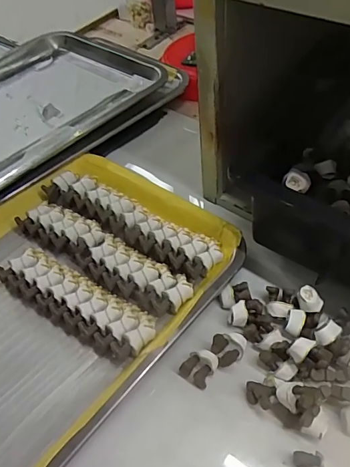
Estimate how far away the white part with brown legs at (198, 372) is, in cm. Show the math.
Endpoints: (210, 351), (189, 381)
True size ~ 3.0 cm
Apparent size = sqrt((210 - 189)**2 + (381 - 351)**2) = 37 px
Focal length ~ 410 px
Distance = focal length * true size / apparent size = 410 * 3.0 / 37 = 33.2 cm
